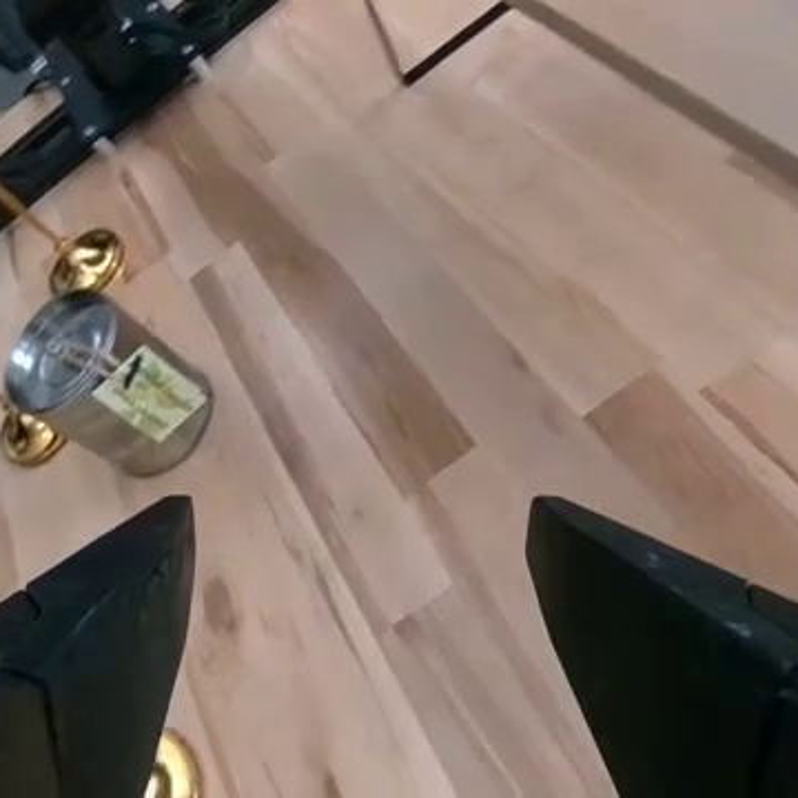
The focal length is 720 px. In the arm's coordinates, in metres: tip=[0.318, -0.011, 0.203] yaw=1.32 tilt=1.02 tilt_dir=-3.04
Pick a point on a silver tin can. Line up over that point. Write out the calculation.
Silver tin can: pixel (98, 377)
Where the gripper would land: (617, 720)
Gap right in the picture ≈ -0.194 m
Gap up in the picture ≈ 0.159 m
Picture right, in the arm's axes = (cos(yaw), sin(yaw)) = (cos(1.32), sin(1.32)) = (0.248, 0.969)
Picture up, in the arm's axes = (-sin(yaw), cos(yaw)) = (-0.969, 0.248)
Move = gap right × picture right + gap up × picture up = -0.194 × (0.248, 0.969) + 0.159 × (-0.969, 0.248) = (-0.202, -0.149) m
Goal = tip + move = (0.318, -0.011) + (-0.202, -0.149) = (0.116, -0.160) m
Length of the move = √((-0.202)² + (-0.149)²) = 0.251 m
Lined up to begin with (within 0.02 m)? 0.251 ≥ 0.02, so no
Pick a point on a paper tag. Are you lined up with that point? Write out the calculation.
Paper tag: pixel (151, 397)
Where the gripper would land: (617, 720)
Gap right in the picture ≈ -0.182 m
Gap up in the picture ≈ 0.158 m
Picture right, in the arm's axes = (cos(yaw), sin(yaw)) = (cos(1.32), sin(1.32)) = (0.248, 0.969)
Picture up, in the arm's axes = (-sin(yaw), cos(yaw)) = (-0.969, 0.248)
Move = gap right × picture right + gap up × picture up = -0.182 × (0.248, 0.969) + 0.158 × (-0.969, 0.248) = (-0.198, -0.137) m
Goal = tip + move = (0.318, -0.011) + (-0.198, -0.137) = (0.120, -0.148) m
Length of the move = √((-0.198)² + (-0.137)²) = 0.241 m
Lined up (within 0.02 m)? 0.241 ≥ 0.02, so no
